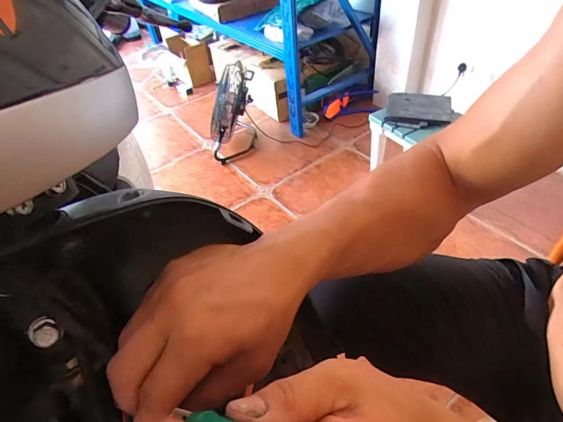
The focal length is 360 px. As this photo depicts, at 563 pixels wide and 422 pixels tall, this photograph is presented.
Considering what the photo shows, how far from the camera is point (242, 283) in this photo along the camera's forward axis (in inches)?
8.53

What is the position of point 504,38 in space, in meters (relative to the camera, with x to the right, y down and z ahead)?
(0.911, -0.705, 1.476)

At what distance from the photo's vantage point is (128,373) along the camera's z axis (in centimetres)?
19.6

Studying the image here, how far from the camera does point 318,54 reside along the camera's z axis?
70.16 inches

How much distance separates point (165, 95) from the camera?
2.158 metres

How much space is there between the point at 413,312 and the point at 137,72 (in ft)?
7.868

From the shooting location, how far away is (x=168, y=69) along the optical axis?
2.223m

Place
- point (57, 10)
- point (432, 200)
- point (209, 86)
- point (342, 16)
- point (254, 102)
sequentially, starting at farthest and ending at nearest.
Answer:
1. point (209, 86)
2. point (254, 102)
3. point (342, 16)
4. point (432, 200)
5. point (57, 10)

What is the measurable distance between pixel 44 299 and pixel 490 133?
1.091ft

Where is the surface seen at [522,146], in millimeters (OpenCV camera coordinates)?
(174, -47, 262)

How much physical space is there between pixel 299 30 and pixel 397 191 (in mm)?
1470

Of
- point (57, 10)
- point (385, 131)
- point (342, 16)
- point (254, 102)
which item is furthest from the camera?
point (254, 102)

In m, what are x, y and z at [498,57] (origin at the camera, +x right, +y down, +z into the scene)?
(0.929, -0.659, 1.551)

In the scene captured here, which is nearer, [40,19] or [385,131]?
[40,19]

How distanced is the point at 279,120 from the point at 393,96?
0.695m

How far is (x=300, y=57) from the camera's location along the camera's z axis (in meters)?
1.776

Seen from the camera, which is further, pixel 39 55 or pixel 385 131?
pixel 385 131

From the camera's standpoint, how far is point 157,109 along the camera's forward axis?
80.86 inches

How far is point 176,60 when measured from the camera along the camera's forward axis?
2.137 m

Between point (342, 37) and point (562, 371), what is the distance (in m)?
1.732

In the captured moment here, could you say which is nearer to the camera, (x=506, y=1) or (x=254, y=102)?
(x=506, y=1)

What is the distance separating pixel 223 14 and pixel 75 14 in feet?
5.615

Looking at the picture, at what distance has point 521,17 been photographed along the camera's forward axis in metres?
1.391
